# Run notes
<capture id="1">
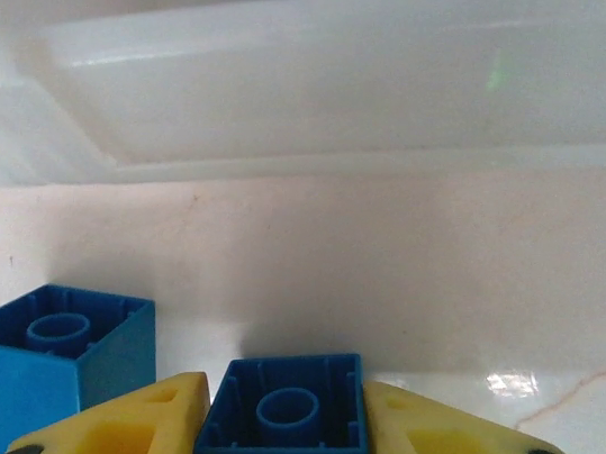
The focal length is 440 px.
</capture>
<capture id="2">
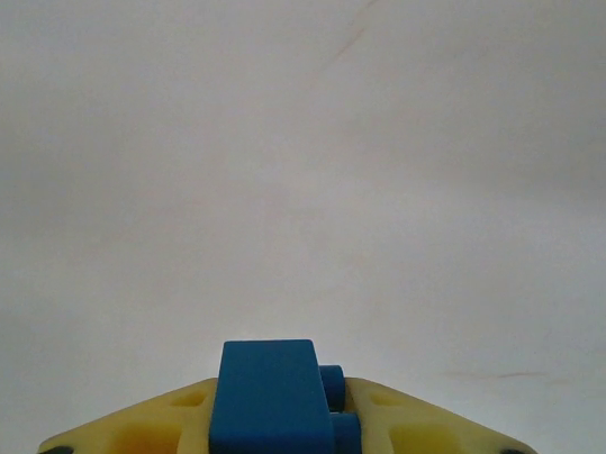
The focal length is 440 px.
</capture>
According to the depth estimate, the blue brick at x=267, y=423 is 2.8 in from the camera.
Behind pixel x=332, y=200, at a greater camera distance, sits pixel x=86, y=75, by 1.9 in.
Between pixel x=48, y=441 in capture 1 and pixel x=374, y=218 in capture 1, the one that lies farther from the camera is pixel x=374, y=218 in capture 1.
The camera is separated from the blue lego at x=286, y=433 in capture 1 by 3.2 in.
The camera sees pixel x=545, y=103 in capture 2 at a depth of 6.8 in.
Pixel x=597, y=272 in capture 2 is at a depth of 6.6 in.
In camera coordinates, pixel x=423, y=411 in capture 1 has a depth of 3.0 in.
